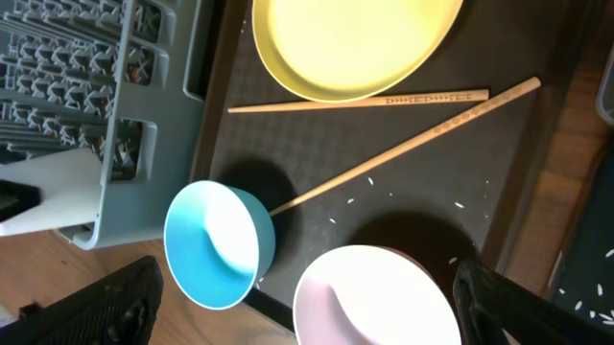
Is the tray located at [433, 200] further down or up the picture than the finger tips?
up
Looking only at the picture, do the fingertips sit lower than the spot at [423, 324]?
no
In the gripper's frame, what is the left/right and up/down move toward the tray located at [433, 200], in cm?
9.9cm right, 5.0cm down
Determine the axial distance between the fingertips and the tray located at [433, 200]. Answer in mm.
about 139mm
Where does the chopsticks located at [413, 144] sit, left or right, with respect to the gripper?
right
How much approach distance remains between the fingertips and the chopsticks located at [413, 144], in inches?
about 6.4in
